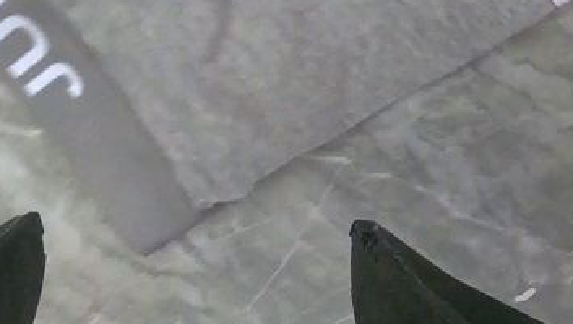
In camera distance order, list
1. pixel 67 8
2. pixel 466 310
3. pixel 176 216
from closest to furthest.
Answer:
pixel 466 310
pixel 67 8
pixel 176 216

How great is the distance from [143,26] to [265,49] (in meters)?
0.04

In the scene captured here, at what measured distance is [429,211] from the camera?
25.2cm

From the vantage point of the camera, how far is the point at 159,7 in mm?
224

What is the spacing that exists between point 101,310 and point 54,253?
0.092ft

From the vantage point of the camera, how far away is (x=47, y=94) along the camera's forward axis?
9.14 inches

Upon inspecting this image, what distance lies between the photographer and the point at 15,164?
0.24 m

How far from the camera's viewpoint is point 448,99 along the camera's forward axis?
9.41 inches

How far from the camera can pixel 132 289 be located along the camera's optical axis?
0.26 m

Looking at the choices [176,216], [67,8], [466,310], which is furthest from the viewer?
[176,216]

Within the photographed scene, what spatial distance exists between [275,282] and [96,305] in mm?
67

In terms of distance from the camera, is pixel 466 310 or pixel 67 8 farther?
pixel 67 8

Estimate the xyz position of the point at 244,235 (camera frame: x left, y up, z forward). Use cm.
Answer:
(1.6, -2.6, 25.2)

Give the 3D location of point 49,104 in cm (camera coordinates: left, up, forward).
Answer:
(8.1, 2.0, 23.3)

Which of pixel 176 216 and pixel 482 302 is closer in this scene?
pixel 482 302

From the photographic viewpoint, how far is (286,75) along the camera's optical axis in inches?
9.20

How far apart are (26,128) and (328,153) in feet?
0.34

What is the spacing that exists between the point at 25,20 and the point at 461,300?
0.18m

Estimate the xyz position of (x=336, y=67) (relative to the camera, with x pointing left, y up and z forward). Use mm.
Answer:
(-16, 31, 234)

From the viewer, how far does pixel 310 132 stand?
24.1 cm

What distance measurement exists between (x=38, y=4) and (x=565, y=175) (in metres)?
0.19

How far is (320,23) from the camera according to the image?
0.23 meters
